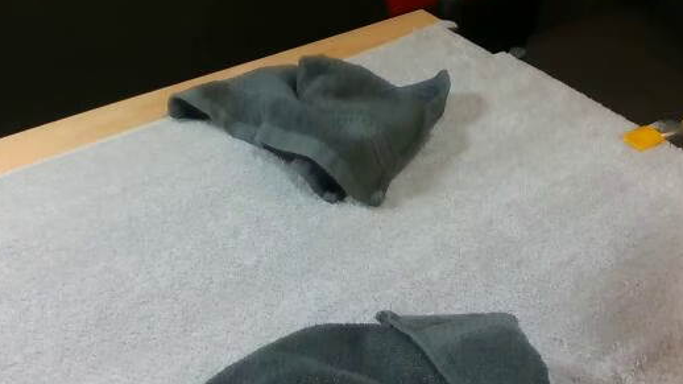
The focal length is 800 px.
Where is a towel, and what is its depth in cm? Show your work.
Location: (348, 128)
Edges: (169, 108), (422, 141)
Apparent size = √((422 - 169)² + (141 - 108)²) = 255 px
Actual size ≈ 22.8 cm
Depth = focal length × actual size / apparent size = 800 × 22.8 / 255 = 71.5 cm
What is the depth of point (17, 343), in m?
0.519
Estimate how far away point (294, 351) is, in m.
0.522
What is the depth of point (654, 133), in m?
0.773
